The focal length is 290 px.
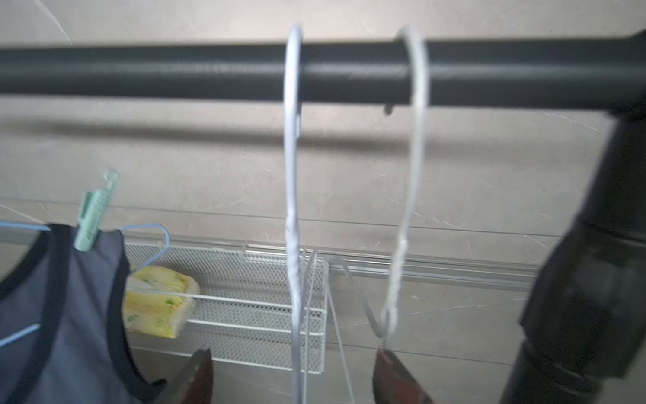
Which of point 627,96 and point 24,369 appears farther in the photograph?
point 24,369

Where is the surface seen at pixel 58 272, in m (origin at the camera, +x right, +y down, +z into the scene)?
(-0.249, 0.062, 0.251)

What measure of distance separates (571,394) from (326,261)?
15.70 inches

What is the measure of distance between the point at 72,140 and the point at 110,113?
0.316 feet

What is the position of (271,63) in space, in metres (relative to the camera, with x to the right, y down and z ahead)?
(-0.018, -0.043, 0.095)

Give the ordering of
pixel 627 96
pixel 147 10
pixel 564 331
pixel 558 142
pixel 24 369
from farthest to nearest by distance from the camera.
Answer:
pixel 558 142 > pixel 147 10 > pixel 24 369 > pixel 564 331 > pixel 627 96

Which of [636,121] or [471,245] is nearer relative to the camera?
[636,121]

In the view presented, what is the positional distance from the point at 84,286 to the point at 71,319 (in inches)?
1.26

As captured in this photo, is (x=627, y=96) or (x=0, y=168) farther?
(x=0, y=168)

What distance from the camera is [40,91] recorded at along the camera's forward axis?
0.107 metres

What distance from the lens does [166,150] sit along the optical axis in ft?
1.518

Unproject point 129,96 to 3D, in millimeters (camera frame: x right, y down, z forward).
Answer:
(-76, -38, 106)

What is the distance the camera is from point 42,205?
1.703 feet

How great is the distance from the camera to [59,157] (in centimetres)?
47.9

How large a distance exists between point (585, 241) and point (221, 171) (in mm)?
452

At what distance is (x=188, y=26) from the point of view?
0.393 meters

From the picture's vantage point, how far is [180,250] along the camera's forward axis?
0.512 m

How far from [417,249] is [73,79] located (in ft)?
1.633

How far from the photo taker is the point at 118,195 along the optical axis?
0.500 meters

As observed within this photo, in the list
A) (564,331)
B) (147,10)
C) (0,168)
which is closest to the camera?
(564,331)

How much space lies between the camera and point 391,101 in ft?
0.311

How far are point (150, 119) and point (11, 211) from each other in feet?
1.263

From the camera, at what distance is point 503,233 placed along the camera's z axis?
19.47 inches
